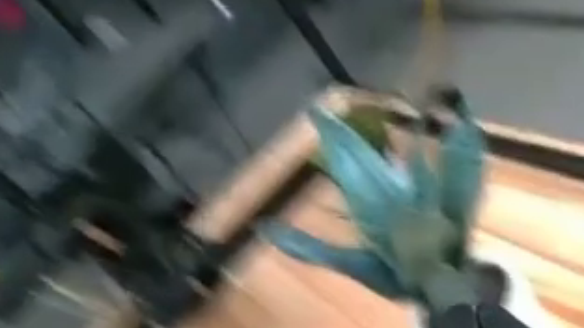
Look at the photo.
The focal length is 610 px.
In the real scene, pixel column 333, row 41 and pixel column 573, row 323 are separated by 341 cm, point to point.
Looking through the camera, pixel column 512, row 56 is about 252 cm away.
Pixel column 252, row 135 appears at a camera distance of 340 cm.
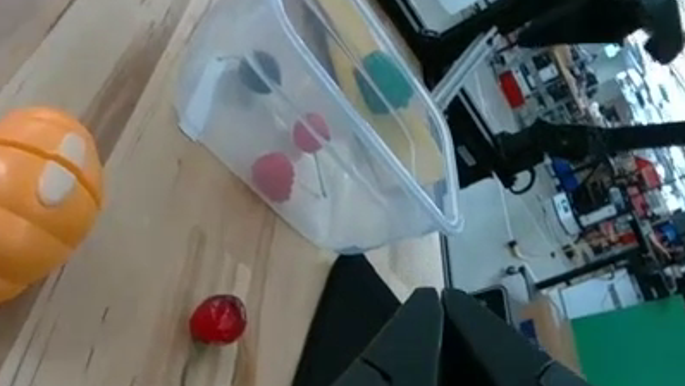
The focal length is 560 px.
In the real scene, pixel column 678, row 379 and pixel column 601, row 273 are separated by 88 cm, point to point.
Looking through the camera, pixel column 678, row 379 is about 254 cm away.
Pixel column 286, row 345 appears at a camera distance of 29 cm.
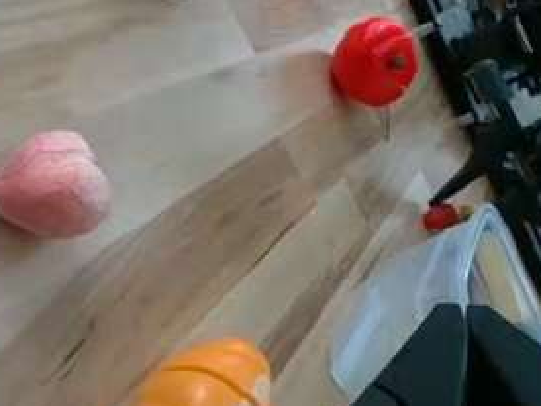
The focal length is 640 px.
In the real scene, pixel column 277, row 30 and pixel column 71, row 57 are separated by 17 cm, point to point.
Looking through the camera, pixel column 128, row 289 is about 24 cm away.
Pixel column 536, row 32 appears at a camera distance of 65 cm.
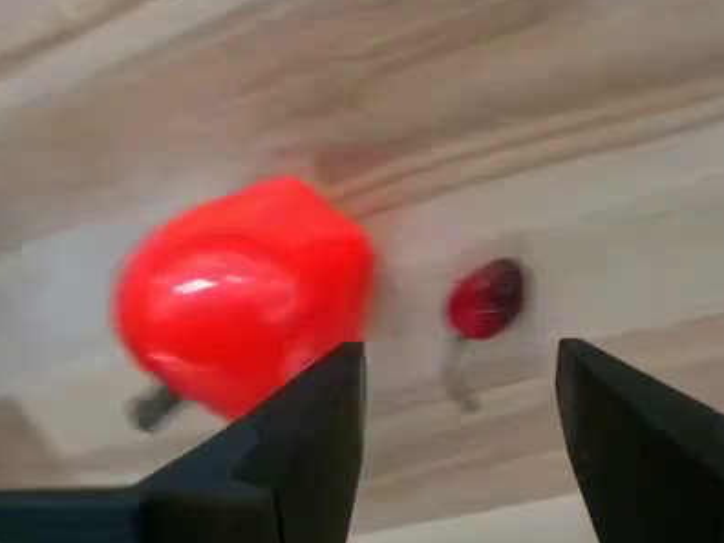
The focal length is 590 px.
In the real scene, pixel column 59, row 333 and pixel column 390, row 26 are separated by 15 cm, point to point.
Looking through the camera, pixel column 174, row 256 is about 13 cm away.
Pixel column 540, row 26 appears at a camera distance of 14 cm.
